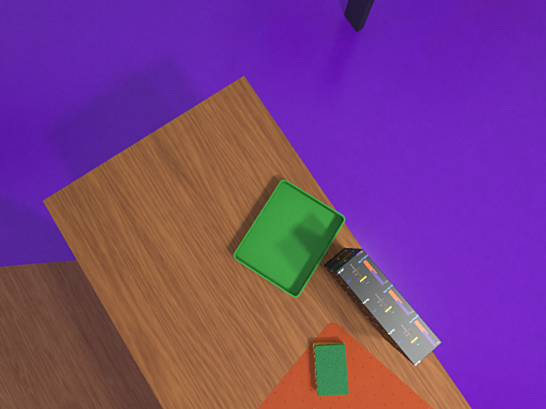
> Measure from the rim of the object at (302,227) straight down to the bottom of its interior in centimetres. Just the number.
2.9
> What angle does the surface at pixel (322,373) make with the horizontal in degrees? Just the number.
0
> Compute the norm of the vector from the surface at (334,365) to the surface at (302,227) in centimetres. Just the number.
29.1
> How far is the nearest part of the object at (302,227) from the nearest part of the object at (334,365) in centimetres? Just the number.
10.6
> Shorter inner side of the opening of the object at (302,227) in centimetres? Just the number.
15.7
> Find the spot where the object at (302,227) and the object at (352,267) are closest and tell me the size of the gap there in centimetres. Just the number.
1.4
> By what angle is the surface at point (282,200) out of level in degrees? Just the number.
0
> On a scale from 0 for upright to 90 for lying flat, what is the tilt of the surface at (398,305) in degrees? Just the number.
90
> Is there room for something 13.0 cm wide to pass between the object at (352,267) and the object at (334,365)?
No.
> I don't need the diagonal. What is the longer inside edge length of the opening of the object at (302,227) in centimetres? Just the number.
19.6
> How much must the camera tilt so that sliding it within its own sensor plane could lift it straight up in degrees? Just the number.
83
